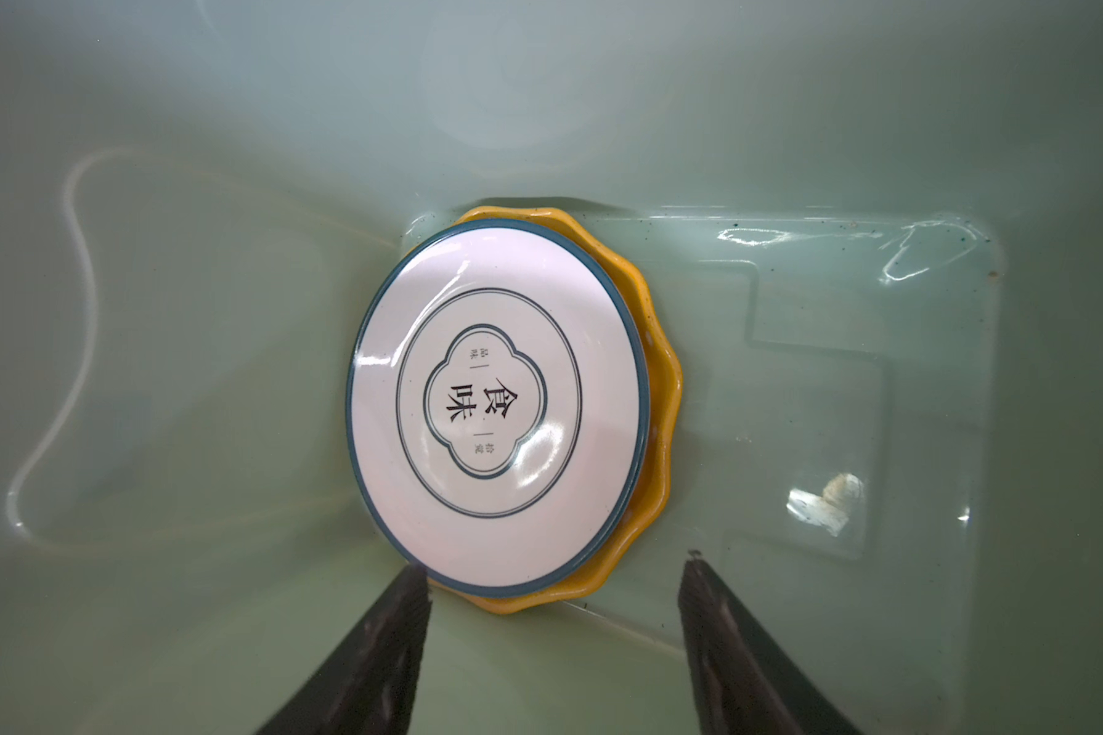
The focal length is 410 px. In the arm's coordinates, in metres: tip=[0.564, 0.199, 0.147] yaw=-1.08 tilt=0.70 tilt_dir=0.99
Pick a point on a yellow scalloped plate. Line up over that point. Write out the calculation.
Yellow scalloped plate: pixel (651, 495)
Going straight down, the gripper lands at: (627, 502)
Offset right in the image ≈ 0.009 m
Offset up in the image ≈ 0.003 m
Image right, in the arm's axes = (cos(yaw), sin(yaw)) = (cos(-1.08), sin(-1.08)) = (0.471, -0.882)
Image up, in the arm's axes = (-sin(yaw), cos(yaw)) = (0.882, 0.471)
Move = offset right × image right + offset up × image up = 0.009 × (0.471, -0.882) + 0.003 × (0.882, 0.471) = (0.007, -0.007) m
Goal = tip + move = (0.564, 0.199) + (0.007, -0.007) = (0.571, 0.192) m
Distance to move = √(0.007² + (-0.007)²) = 0.010 m
Lined up to begin with (within 0.02 m)? 0.010 < 0.02, so yes
